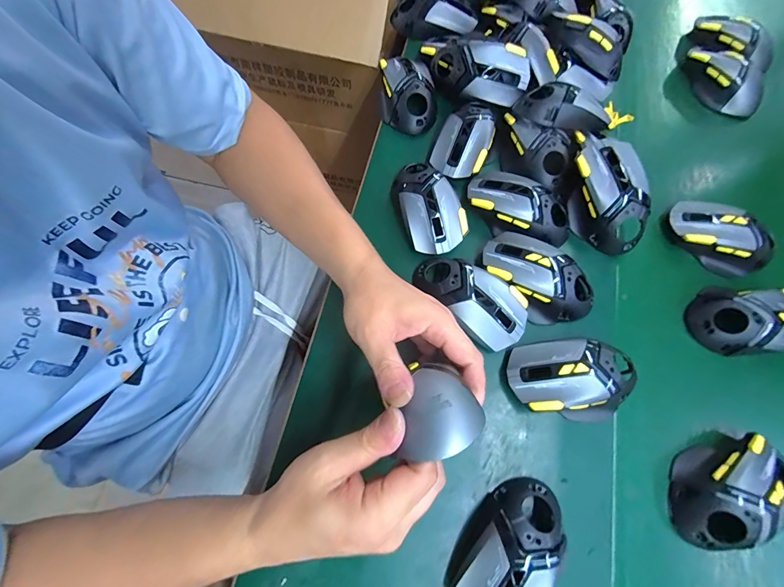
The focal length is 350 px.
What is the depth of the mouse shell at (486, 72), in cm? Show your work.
Edge pixels: (430, 62), (530, 79)
Real size ~ 12.2 cm
Apparent size = sqrt((530 - 430)**2 + (79 - 62)**2) = 101 px
Depth = focal length * real size / apparent size = 350 * 12.2 / 101 = 42.3 cm
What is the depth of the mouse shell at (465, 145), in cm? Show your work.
Edge pixels: (482, 105), (446, 177)
Real size ~ 9.4 cm
Apparent size = sqrt((482 - 446)**2 + (177 - 105)**2) = 80 px
Depth = focal length * real size / apparent size = 350 * 9.4 / 80 = 41.1 cm
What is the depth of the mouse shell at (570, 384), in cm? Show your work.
Edge pixels: (505, 379), (636, 379)
Real size ~ 12.1 cm
Apparent size = 636 - 505 = 131 px
Depth = focal length * real size / apparent size = 350 * 12.1 / 131 = 32.3 cm
